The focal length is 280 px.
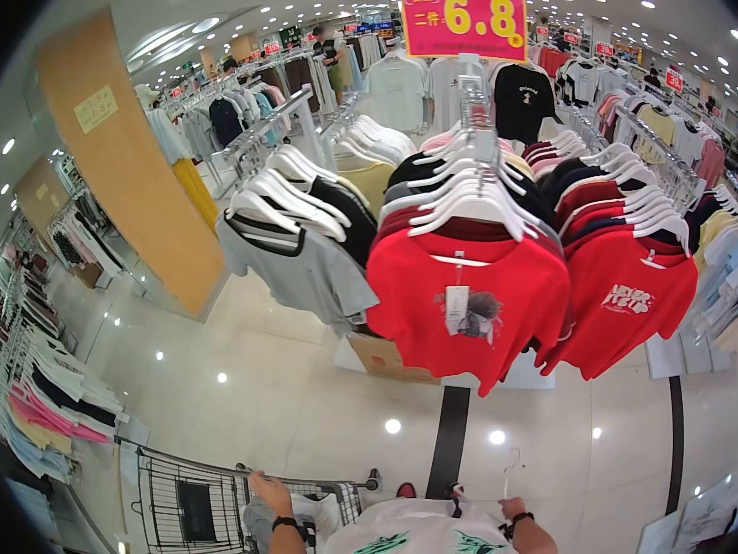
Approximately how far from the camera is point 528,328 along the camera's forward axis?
20.64 inches

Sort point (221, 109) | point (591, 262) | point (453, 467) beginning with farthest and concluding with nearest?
point (221, 109) → point (453, 467) → point (591, 262)

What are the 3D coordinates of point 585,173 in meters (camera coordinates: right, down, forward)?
(0.560, -0.271, 0.540)

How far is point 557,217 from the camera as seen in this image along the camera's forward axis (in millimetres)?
586

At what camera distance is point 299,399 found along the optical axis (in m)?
1.45

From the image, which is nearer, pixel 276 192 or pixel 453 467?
pixel 276 192

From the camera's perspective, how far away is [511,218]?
0.42 m

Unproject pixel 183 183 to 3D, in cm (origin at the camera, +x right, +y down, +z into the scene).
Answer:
(-136.9, -67.0, 166.8)

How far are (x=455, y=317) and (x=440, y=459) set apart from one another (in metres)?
0.98

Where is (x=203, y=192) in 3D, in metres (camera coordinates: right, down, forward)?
(-1.258, -0.625, 1.804)

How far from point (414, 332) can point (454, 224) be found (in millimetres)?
316

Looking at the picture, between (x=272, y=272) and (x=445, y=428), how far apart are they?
3.703ft

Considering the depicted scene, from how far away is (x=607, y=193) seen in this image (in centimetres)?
45.7

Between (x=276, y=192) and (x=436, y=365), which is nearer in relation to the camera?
(x=276, y=192)

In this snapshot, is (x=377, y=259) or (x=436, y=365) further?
(x=436, y=365)

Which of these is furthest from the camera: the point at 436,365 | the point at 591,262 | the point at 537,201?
the point at 436,365

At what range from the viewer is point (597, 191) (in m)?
0.47

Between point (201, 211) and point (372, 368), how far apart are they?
5.790ft

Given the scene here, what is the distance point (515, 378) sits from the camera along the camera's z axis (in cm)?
123.7

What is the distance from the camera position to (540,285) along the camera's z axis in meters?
0.45

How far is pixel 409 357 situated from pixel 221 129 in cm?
249.3

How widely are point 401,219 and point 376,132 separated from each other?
25.36 inches

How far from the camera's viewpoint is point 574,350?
647mm
